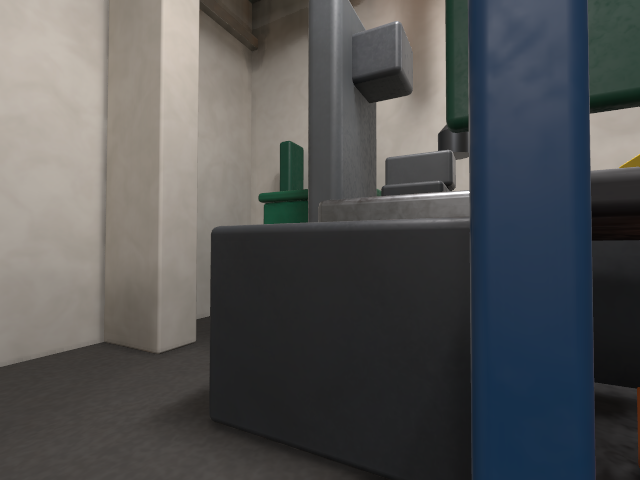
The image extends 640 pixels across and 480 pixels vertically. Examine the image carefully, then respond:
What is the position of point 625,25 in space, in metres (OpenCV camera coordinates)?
(1.018, -0.715, 1.103)

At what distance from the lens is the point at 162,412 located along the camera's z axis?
1924mm

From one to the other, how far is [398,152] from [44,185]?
3.786 m

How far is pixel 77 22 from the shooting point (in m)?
3.164

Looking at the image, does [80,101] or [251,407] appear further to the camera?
[80,101]

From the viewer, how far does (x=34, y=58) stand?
2863 mm

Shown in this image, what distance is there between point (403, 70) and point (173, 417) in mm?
2847

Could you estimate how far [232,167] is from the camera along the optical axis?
5.047 meters

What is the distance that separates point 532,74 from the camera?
0.498ft

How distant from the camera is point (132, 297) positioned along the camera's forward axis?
10.205ft

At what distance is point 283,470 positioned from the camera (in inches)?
56.12

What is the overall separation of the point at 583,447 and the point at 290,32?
19.739 ft

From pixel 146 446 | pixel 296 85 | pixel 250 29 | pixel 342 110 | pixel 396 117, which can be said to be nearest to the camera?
pixel 146 446

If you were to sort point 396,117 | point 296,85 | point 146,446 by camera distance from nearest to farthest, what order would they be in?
point 146,446
point 396,117
point 296,85

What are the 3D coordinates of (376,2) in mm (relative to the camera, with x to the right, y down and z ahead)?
(768, -3229, 4500)

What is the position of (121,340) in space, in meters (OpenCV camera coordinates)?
(-1.904, 0.964, 3.174)

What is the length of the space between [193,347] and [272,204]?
1973 millimetres

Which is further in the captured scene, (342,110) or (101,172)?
(101,172)

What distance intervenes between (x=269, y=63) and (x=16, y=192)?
12.883ft

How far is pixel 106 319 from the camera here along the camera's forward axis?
329.2cm

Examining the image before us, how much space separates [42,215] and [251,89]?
12.018 feet

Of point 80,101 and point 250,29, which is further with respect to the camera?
point 250,29

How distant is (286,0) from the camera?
5.181m
